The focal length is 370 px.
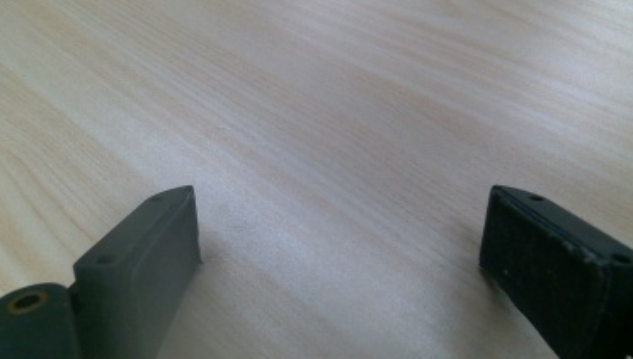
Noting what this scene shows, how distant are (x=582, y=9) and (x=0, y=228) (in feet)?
0.749

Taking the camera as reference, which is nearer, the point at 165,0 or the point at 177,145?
the point at 177,145

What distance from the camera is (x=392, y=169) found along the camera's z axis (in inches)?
4.67

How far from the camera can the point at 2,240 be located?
0.106 metres

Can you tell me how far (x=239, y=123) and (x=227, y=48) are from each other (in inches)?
1.47

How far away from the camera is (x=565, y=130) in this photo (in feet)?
0.415

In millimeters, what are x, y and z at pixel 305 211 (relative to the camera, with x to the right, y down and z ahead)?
(-3, 10, 111)

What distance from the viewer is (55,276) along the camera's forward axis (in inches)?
3.99

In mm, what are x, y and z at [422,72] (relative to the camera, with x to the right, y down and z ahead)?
(39, -40, 139)

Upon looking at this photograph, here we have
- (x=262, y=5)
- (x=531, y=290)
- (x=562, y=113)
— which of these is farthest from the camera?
(x=262, y=5)

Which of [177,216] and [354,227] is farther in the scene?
[354,227]

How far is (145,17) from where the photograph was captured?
0.153 m

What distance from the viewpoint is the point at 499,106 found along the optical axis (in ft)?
0.430

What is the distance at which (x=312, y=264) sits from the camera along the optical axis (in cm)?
10.4

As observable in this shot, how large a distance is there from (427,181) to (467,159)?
0.016 m

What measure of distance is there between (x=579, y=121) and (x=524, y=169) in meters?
0.031

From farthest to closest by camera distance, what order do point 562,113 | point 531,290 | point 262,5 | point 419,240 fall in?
point 262,5 > point 562,113 > point 419,240 > point 531,290

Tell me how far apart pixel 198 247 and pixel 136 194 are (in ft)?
0.095

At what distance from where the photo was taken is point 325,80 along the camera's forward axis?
5.38 inches

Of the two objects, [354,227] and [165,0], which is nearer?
[354,227]

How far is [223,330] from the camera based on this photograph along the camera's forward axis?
9.5 cm

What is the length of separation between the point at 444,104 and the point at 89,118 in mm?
125

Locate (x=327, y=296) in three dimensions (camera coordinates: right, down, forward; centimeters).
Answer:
(0.3, 3.2, 9.9)
